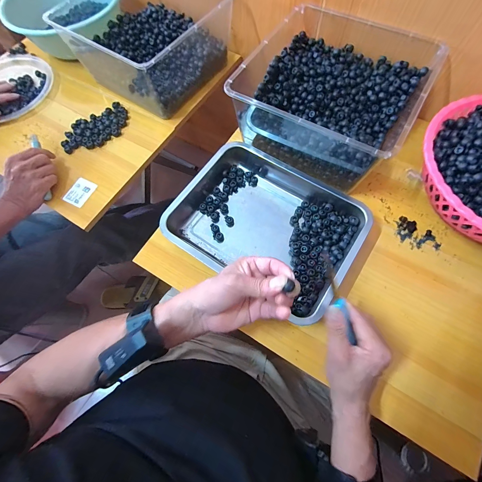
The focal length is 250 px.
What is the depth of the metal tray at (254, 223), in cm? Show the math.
Edges: (192, 178), (345, 280)
Actual size ≈ 33.4 cm
Apparent size = √((345 − 192)² + (280 − 178)²) = 184 px
Distance = focal length × actual size / apparent size = 250 × 33.4 / 184 = 45.4 cm
